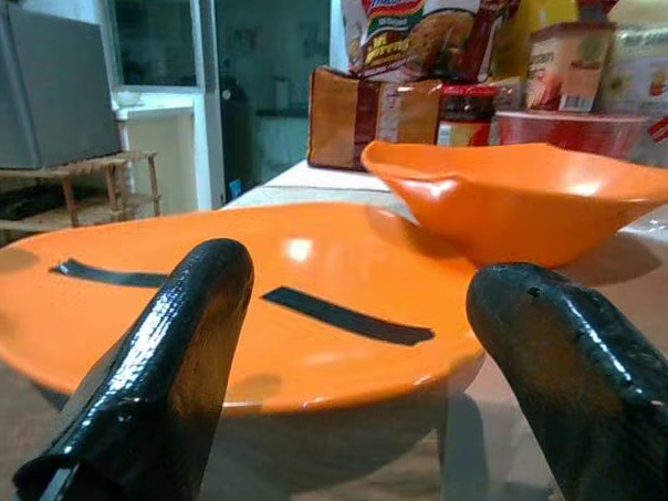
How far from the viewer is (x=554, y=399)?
7.6 cm

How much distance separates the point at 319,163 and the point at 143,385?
55.4 cm

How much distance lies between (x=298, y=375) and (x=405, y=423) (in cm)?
4.4

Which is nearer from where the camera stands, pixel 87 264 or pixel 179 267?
pixel 179 267

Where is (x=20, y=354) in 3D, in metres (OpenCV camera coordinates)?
(-0.101, 0.033, 0.143)

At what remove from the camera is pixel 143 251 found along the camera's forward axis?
25.6cm

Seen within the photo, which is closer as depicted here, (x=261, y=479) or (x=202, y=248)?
(x=202, y=248)

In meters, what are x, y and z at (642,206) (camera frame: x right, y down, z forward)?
(0.137, -0.020, 0.198)

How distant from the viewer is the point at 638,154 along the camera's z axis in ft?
1.565

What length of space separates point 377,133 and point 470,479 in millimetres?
459

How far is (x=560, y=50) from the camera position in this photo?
407mm

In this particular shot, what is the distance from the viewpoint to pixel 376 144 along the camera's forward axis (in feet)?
1.090

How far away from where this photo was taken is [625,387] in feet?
0.198

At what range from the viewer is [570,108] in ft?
1.377

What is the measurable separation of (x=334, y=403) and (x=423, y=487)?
0.243 ft

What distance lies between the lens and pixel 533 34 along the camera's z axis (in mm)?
462

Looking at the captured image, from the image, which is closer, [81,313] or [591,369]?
[591,369]
